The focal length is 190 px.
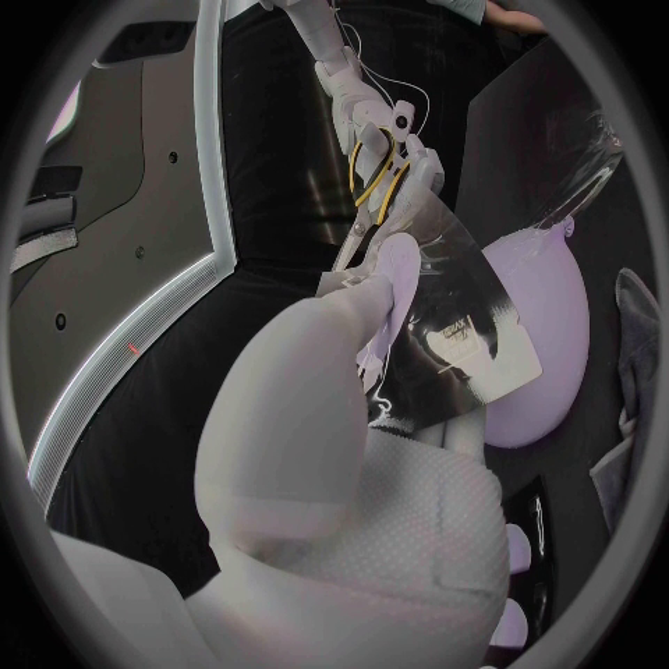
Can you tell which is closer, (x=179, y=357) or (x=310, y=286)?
(x=179, y=357)

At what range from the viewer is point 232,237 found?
1507mm

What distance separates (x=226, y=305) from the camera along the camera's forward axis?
126.3 cm

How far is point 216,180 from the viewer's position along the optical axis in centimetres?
118.1

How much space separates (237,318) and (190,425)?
64.4 cm

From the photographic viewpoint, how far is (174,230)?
99.5cm

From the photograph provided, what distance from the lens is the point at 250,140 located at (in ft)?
3.424

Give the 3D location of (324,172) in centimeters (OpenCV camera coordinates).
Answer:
(-7.6, -83.8, 104.1)

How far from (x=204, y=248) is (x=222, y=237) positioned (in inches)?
7.85

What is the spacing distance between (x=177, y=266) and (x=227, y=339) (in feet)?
2.265

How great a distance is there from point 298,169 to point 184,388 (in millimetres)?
1278

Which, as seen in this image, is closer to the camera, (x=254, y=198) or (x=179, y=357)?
(x=179, y=357)

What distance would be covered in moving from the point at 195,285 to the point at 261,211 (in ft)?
2.374

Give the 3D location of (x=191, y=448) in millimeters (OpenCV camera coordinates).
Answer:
(-613, 384, 611)

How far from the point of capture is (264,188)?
1.219 metres

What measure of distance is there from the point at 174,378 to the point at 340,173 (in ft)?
4.554

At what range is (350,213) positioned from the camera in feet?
3.732

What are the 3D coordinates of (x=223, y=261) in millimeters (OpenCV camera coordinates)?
(-1022, -541, 1499)

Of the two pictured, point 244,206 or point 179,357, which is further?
point 244,206

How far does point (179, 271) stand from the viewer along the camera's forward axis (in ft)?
3.654

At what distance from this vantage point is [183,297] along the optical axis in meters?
1.192
